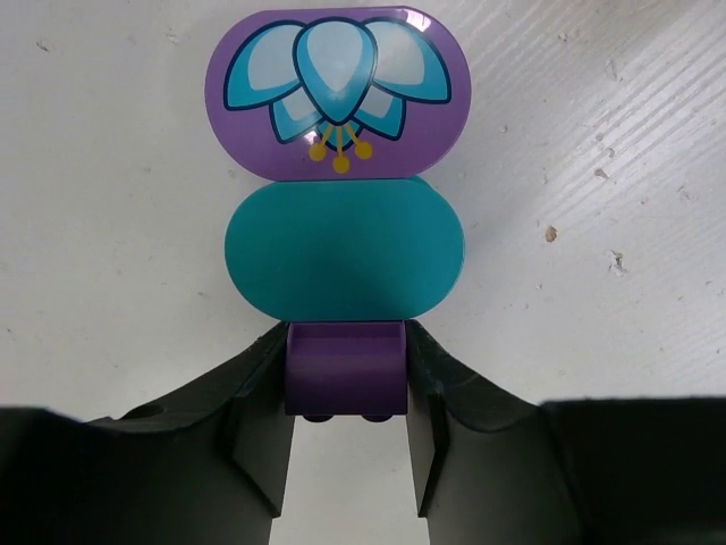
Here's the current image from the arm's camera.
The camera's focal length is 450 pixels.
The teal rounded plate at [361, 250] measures 1.5in across.
